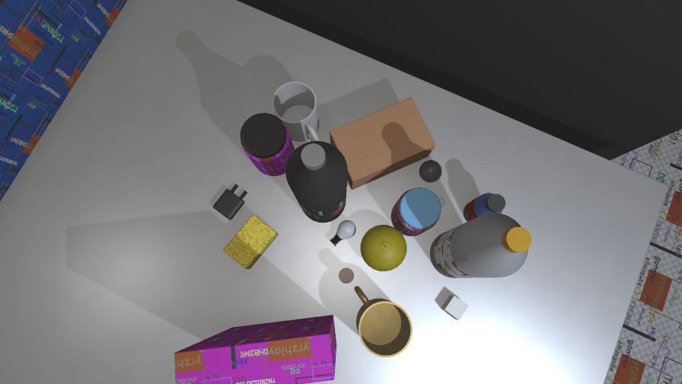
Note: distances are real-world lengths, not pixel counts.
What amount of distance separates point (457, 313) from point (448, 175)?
26.0 cm

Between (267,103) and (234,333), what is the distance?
0.45 meters

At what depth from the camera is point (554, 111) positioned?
41.62 inches

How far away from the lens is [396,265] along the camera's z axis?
76.4cm

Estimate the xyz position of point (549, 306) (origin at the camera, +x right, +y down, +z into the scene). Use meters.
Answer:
(0.386, 0.211, 0.803)

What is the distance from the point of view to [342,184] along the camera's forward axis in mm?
607

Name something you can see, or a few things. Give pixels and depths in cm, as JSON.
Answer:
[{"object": "ball", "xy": [430, 171], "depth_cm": 81.1}, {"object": "bottle", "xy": [482, 248], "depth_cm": 56.5}, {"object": "mug", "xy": [297, 108], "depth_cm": 87.5}]

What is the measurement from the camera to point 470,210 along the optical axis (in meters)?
0.79

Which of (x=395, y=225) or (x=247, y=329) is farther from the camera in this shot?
(x=395, y=225)

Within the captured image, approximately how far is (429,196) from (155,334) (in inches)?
21.75

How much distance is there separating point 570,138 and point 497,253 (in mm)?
746

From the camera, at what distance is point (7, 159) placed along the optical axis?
2.675 feet

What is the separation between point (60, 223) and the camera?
0.83 meters

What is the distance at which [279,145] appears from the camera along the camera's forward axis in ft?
2.38

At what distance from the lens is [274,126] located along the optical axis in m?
0.73

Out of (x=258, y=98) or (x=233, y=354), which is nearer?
(x=233, y=354)

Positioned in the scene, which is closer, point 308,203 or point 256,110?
point 308,203

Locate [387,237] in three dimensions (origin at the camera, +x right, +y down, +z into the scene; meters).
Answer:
(0.081, 0.078, 0.754)
